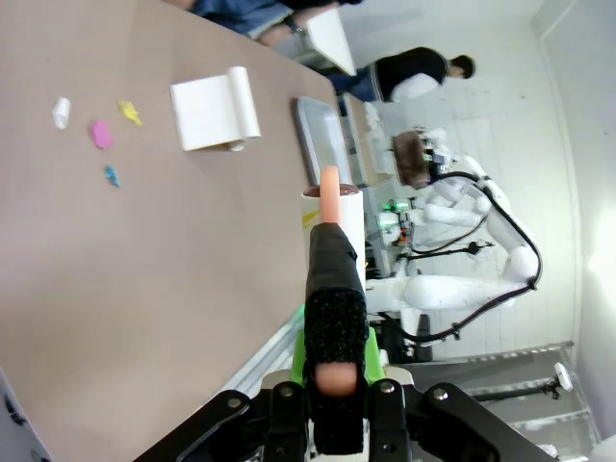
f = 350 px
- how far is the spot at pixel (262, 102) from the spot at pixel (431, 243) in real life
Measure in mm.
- From the spot at pixel (431, 243) to the spot at pixel (262, 102) it is 2327 mm.
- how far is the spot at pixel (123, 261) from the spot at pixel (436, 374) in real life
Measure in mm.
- From the spot at pixel (436, 374) to the spot at pixel (123, 261) it is 4236 mm.
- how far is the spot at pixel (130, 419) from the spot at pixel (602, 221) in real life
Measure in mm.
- From the spot at pixel (602, 221) to the spot at pixel (130, 419) it is 3636 mm.
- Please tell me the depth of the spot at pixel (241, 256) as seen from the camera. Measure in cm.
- The camera is separated from the spot at pixel (241, 256) by 57 cm.
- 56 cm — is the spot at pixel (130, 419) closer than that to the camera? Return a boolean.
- True
